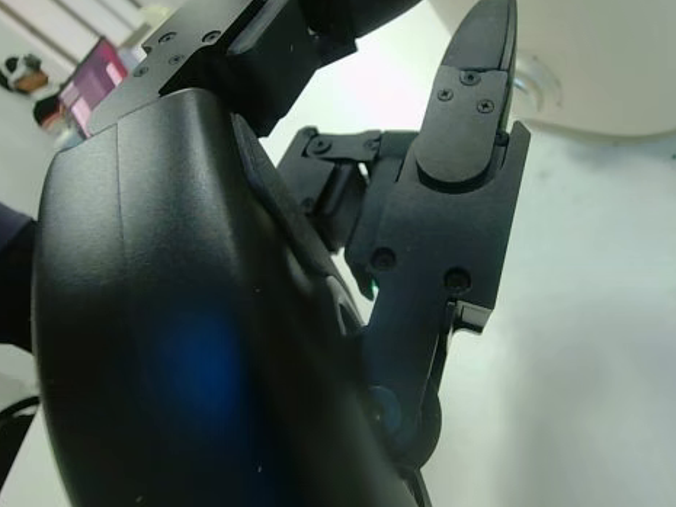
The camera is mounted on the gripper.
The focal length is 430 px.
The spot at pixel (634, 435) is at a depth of 116 millimetres.
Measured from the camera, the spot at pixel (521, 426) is 140 millimetres away.
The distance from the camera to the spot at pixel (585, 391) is 130 millimetres.
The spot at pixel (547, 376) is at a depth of 141 millimetres.
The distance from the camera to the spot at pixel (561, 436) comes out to 129 millimetres.
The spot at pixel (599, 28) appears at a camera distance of 122 millimetres.
